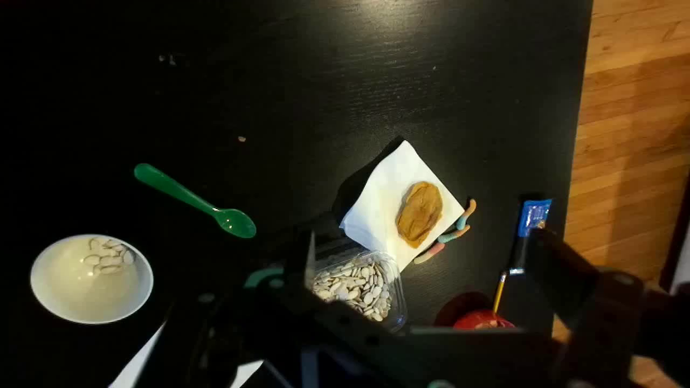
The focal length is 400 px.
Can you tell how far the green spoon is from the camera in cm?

48.7

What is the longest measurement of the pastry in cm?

8.9

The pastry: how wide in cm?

6.2

